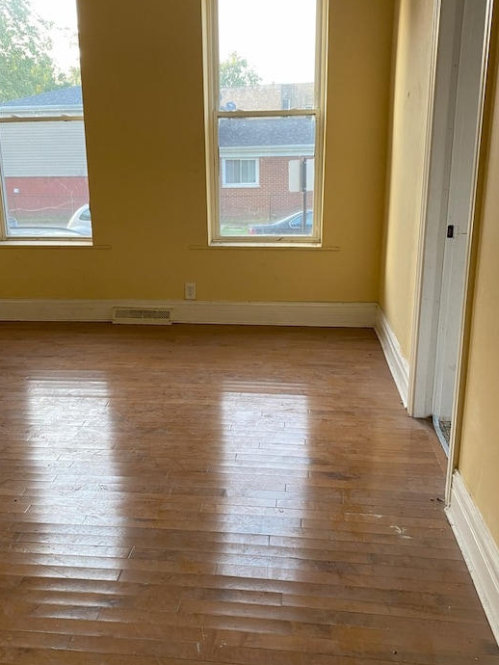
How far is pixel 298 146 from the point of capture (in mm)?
4222

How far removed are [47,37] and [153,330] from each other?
2.32 meters

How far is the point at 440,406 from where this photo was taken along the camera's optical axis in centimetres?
287

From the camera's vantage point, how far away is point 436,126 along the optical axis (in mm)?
2568

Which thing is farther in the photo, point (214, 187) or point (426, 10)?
point (214, 187)

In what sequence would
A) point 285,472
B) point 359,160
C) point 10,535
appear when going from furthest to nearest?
point 359,160 > point 285,472 > point 10,535

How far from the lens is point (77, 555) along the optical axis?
6.56 ft

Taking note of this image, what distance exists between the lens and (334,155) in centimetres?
409

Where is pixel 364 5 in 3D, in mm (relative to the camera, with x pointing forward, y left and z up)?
(3792, -770, 2188)

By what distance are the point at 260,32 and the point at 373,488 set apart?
3.26 m

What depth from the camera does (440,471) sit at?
2.51 meters

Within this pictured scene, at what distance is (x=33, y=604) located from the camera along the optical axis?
179cm

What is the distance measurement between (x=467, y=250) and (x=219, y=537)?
1.34 metres

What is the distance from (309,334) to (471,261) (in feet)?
7.67

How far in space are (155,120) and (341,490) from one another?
2994mm

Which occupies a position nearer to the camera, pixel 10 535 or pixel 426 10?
pixel 10 535

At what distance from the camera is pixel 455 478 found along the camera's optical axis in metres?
2.19

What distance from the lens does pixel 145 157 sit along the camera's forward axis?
4211 millimetres

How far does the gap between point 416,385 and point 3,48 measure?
3.84 m

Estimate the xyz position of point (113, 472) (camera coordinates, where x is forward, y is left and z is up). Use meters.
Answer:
(2.51, 0.59, -0.61)

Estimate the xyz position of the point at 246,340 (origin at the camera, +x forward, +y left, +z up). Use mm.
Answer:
(4153, 26, -57)

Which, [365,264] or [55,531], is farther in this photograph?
[365,264]

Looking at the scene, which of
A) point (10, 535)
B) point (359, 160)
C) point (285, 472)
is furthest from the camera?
point (359, 160)
